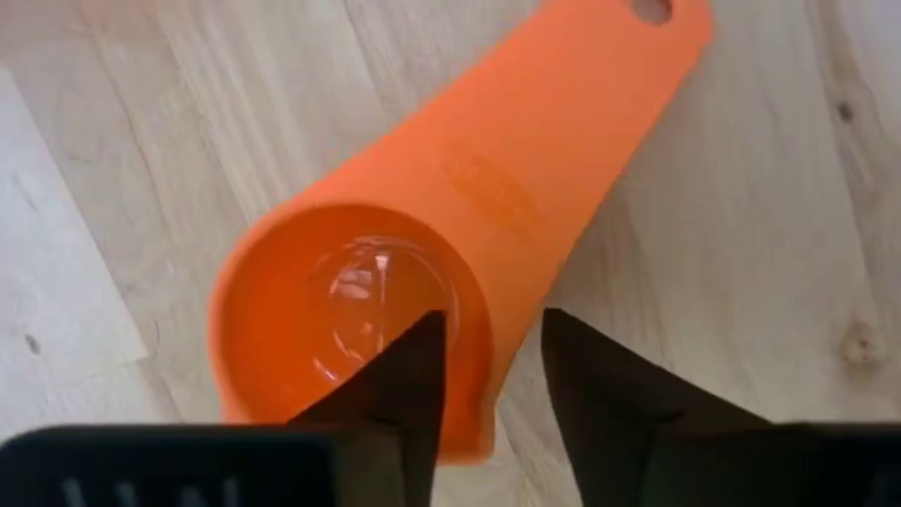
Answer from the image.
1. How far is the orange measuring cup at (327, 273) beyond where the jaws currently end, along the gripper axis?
0.4in.
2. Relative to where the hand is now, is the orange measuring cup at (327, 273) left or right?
Left.
